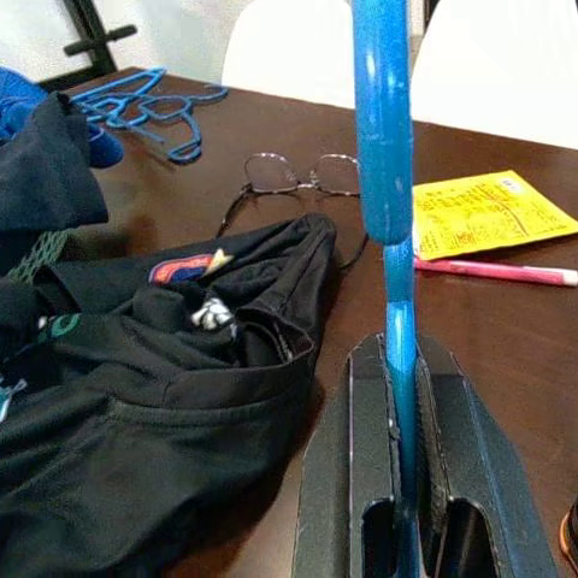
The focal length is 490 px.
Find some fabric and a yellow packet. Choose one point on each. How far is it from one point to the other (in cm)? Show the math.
Fabric: at (149, 414), depth ≈ 20.7 cm
Yellow packet: at (487, 211), depth ≈ 40.2 cm
Difference in the image plane ≈ 22.8 cm
Depth difference = 40.2 - 20.7 = 19.5 cm
Straight-line distance = √(difference in the image plane² + depth difference²) = √(22.8² + 19.5²) = 30.0 cm
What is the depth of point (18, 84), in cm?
45.4
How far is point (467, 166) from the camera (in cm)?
48.1
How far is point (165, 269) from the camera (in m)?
0.324
